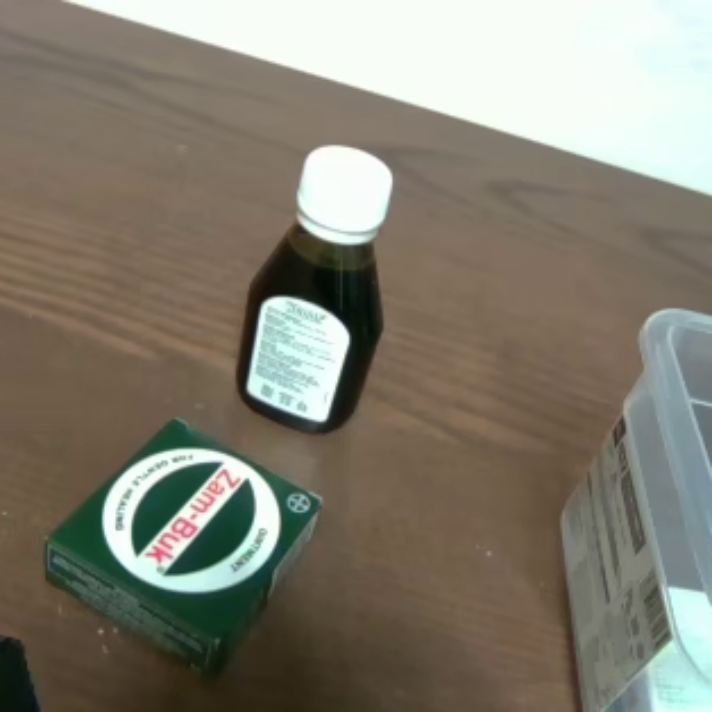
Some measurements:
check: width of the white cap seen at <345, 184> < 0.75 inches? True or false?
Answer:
false
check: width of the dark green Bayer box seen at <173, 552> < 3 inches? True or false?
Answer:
true
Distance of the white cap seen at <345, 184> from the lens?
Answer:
9.5 inches
